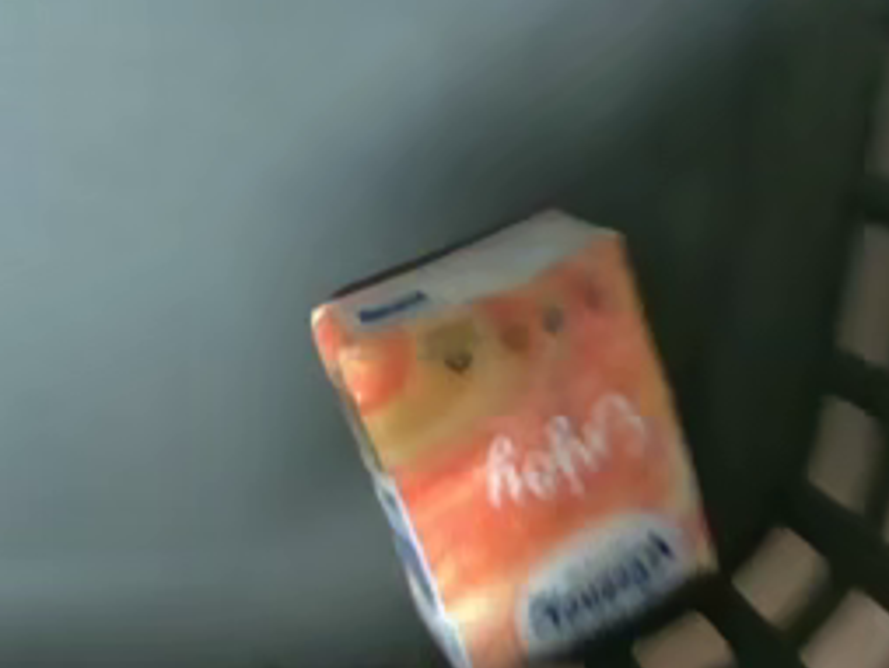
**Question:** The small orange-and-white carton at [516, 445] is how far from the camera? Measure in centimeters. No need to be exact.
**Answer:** 19 cm

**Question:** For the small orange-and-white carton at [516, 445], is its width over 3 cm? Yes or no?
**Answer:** yes

